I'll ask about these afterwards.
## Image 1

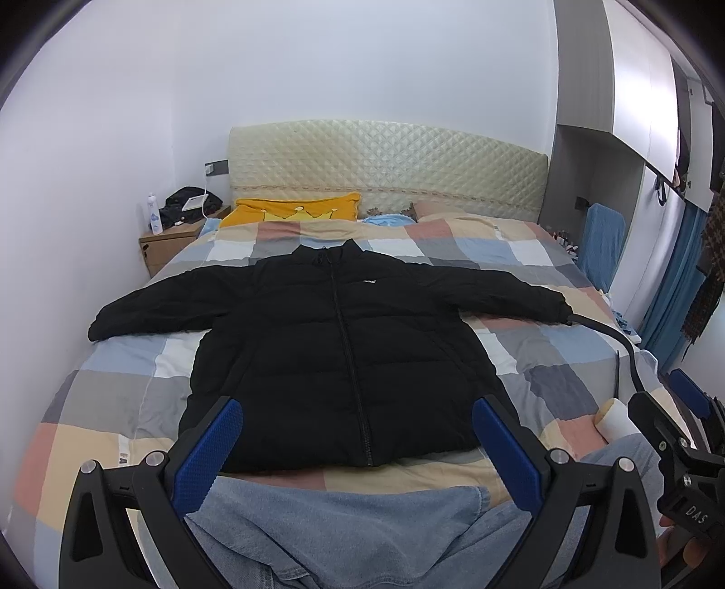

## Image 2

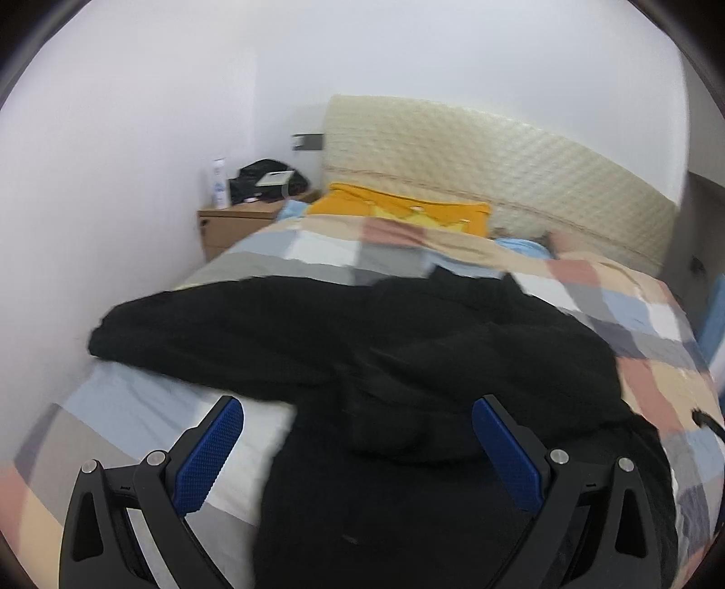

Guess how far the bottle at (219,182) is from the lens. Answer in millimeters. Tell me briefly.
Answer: The bottle at (219,182) sits 951 mm from the camera.
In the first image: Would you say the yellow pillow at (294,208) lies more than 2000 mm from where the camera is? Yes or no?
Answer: No.
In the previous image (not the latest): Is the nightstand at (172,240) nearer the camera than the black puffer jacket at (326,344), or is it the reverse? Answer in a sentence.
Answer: Between the nightstand at (172,240) and the black puffer jacket at (326,344), the one more in the foreground is the black puffer jacket.
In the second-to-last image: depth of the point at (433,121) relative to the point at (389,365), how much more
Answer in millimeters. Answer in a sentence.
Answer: The camera's distance to the point at (433,121) is greater than its distance to the point at (389,365) by 710 mm.
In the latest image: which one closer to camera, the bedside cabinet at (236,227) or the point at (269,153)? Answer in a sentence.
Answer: From the camera's viewpoint, the closer of the bedside cabinet at (236,227) and the point at (269,153) is the bedside cabinet at (236,227).
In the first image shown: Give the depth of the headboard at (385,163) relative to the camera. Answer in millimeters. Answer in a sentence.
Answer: The z-distance from the camera to the headboard at (385,163) is 1255 mm.
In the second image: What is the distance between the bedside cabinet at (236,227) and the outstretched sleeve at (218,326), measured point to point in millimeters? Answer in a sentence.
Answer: The Euclidean distance from the bedside cabinet at (236,227) to the outstretched sleeve at (218,326) measures 811 mm.
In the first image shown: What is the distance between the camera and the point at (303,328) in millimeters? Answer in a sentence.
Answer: The estimated depth of the point at (303,328) from the camera is 564 mm.
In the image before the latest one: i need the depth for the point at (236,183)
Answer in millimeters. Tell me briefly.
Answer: The point at (236,183) is at a depth of 1300 mm.
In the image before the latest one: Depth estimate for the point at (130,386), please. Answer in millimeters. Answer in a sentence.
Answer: Looking through the camera, the point at (130,386) is about 441 mm away.
